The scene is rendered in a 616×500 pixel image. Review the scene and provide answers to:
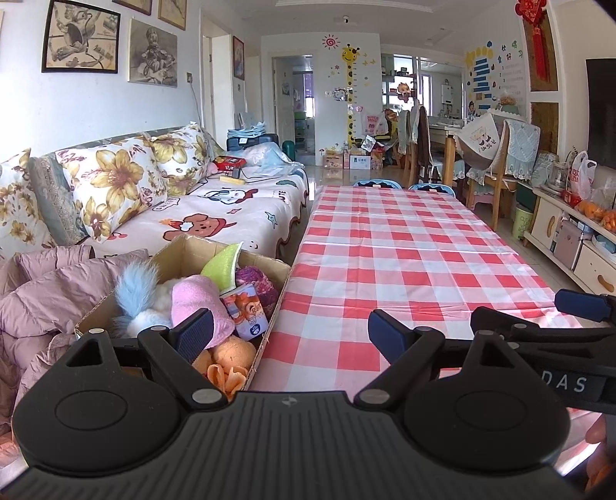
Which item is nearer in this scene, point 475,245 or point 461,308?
point 461,308

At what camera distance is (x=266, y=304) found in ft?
1.399

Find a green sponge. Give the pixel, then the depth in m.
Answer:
(223, 262), 0.433 m

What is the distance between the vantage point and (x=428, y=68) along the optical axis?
14.655 feet

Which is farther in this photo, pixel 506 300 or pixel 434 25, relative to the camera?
pixel 434 25

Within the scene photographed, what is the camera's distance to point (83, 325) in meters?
0.252

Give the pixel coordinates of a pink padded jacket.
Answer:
(46, 292)

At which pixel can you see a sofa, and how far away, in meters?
(216,215), 1.181 meters

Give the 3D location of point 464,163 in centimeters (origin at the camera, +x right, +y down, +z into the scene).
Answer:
(145.8, -68.7, 206.0)

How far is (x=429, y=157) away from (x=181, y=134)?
1918 mm

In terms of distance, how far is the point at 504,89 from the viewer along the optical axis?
5.679ft

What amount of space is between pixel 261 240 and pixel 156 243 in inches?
14.44

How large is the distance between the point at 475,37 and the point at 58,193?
393.9cm

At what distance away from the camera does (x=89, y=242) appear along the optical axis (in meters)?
0.850

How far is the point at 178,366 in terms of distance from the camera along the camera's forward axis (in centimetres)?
7.1

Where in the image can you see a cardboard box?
(270,304)

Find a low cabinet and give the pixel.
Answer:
(570,239)

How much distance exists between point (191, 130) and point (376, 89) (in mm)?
3414

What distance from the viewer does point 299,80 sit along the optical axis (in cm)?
479.8

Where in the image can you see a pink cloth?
(196, 304)

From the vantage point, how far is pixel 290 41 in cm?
365.5

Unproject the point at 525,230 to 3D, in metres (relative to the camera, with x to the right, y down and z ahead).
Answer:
(1.700, -0.100, 1.587)

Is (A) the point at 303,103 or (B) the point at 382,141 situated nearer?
(B) the point at 382,141
